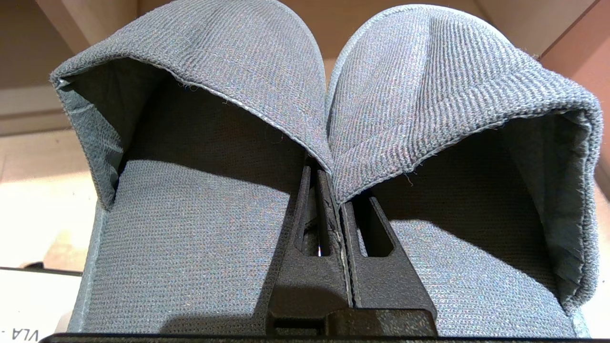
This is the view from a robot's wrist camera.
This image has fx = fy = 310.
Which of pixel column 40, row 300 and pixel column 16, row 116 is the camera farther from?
Pixel column 16, row 116.
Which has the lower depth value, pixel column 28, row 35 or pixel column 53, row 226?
Pixel column 53, row 226.
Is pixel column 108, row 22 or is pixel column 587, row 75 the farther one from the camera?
Pixel column 587, row 75.
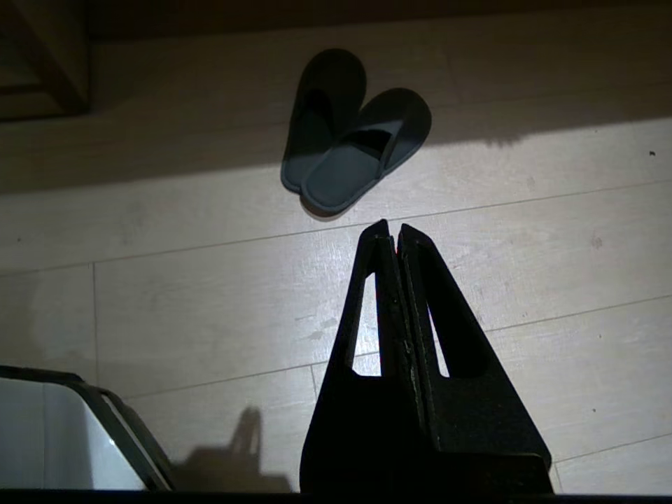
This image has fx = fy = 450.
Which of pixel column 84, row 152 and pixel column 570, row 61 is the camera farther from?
Pixel column 570, row 61.
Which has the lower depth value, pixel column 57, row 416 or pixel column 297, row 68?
Pixel column 57, row 416.
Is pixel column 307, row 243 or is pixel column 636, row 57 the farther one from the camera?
Pixel column 636, row 57.
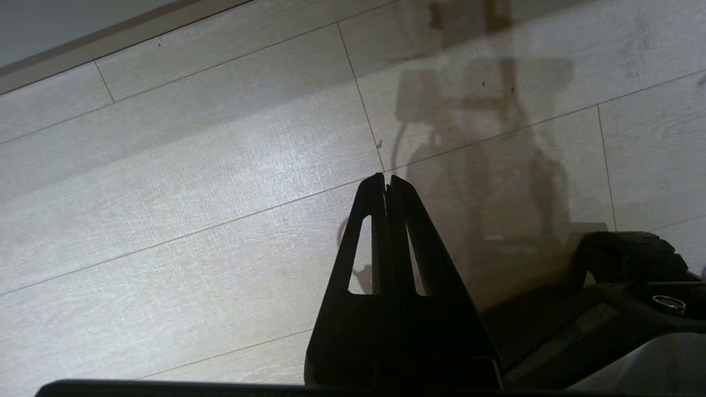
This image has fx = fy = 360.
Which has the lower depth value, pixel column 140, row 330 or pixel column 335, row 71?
Pixel column 335, row 71.
